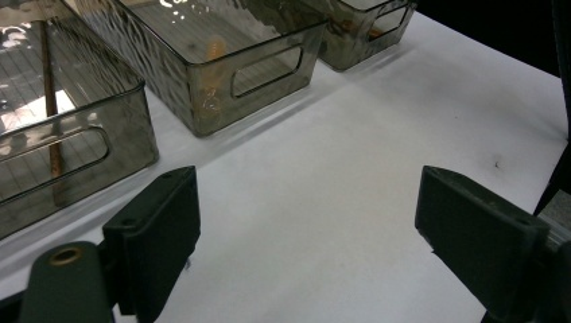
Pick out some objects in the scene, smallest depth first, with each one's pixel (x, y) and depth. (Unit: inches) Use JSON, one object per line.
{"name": "transparent gray plastic bin", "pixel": [76, 121], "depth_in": 6.5}
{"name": "transparent gray plastic bin", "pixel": [214, 63], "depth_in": 8.3}
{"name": "brown wooden stick", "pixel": [54, 150], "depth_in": 8.8}
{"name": "transparent gray plastic bin", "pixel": [356, 31], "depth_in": 12.6}

